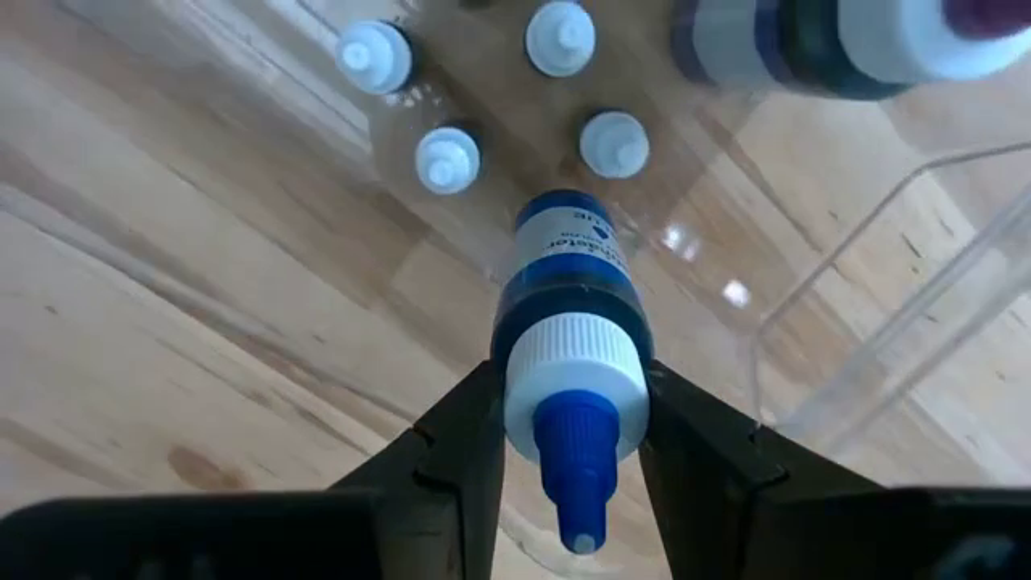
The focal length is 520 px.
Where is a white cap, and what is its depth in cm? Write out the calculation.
Location: (559, 29)
Opposite edges: (525, 39), (595, 39)
Span in the image = 595 − 525 = 70 px
Real span ≈ 1.8 cm
Distance from the camera = focal length × real span ÷ span in the image = 520 × 1.8 ÷ 70 = 13.4 cm
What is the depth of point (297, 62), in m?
0.167
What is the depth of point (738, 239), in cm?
20.0
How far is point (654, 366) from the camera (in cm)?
10.1
